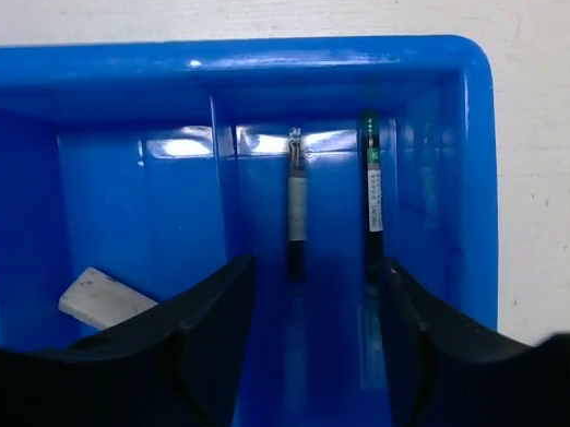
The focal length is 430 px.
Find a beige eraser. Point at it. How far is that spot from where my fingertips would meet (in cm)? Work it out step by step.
Where the fingertips would meet: pixel (314, 265), depth ~ 14.9 cm
Beige eraser: pixel (104, 295), depth ~ 19.5 cm
Forward = object depth - fingertip depth = 19.5 - 14.9 = 4.6 cm
Right of the fingertips ~ -9.8 cm
Down from the fingertips ~ 1.9 cm
Total distance = sqrt(forward**2 + right**2 + down**2) = sqrt(4.6**2 + (-9.8)**2 + 1.9**2) = 11.0 cm
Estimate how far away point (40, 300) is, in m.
0.178
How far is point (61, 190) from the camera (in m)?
0.198
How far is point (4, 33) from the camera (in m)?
0.196
